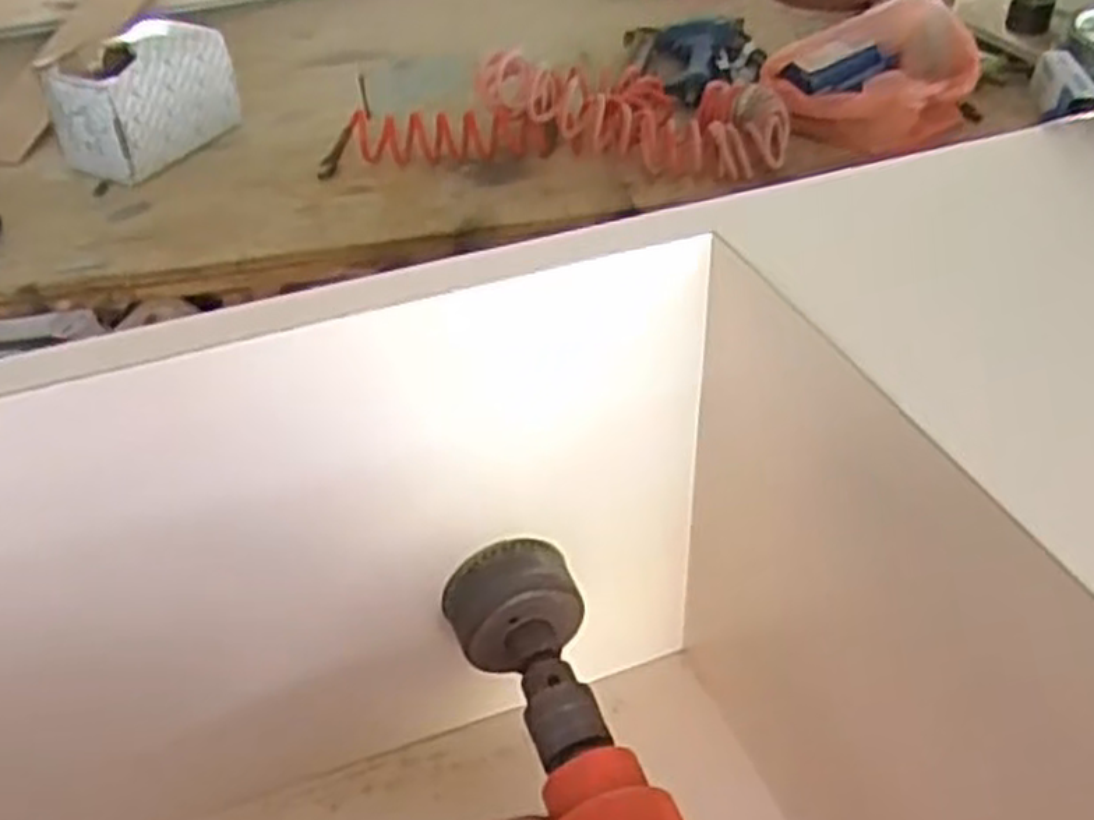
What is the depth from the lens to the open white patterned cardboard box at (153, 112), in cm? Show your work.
Opposite edges: (58, 145), (231, 56)
True size across the line of sight: about 23.0 cm
Size in pixels = sqrt((231 - 58)^2 + (145 - 56)^2) = 195 px
Focal length: about 1050 px
Depth = focal length * true size / size in pixels = 1050 * 23.0 / 195 = 123.8 cm
